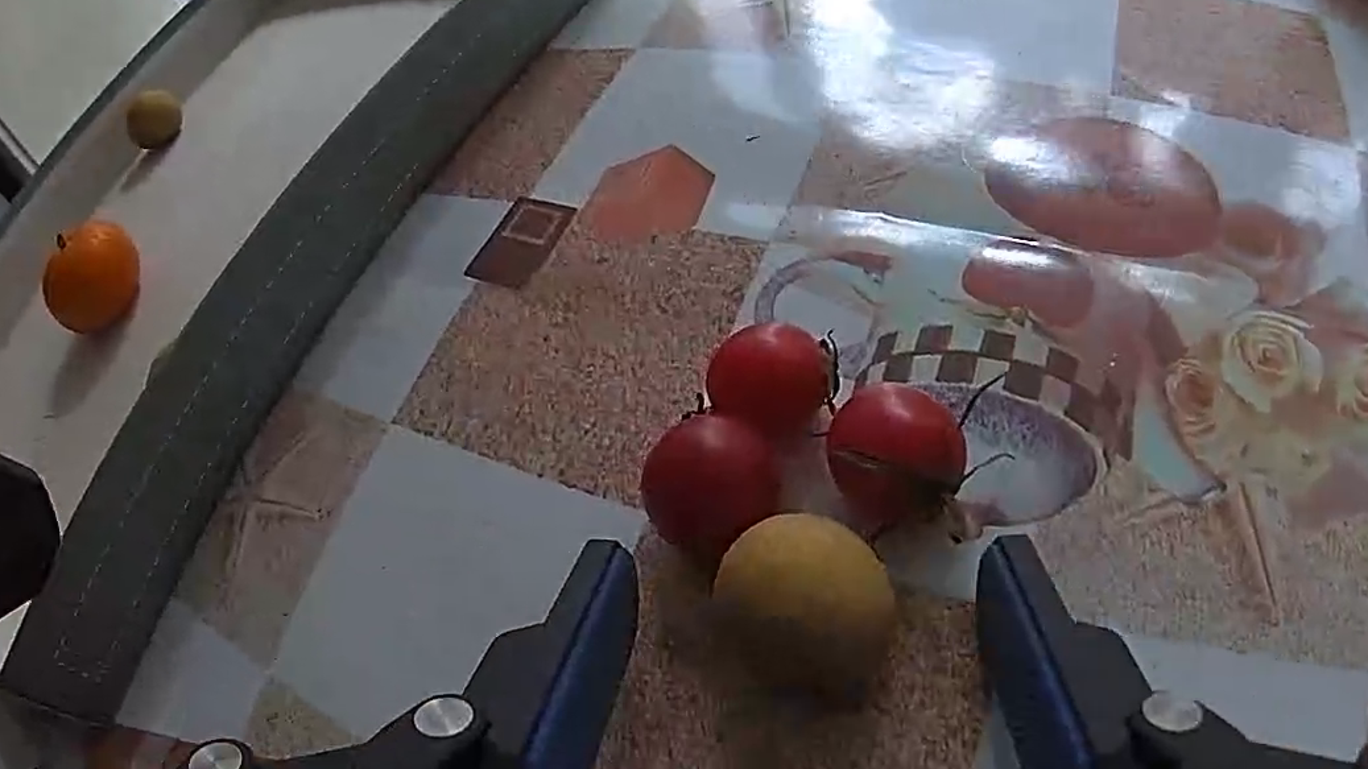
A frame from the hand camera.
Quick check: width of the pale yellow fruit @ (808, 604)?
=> 2.7 centimeters
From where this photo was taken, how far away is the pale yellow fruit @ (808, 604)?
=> 10.8 centimeters
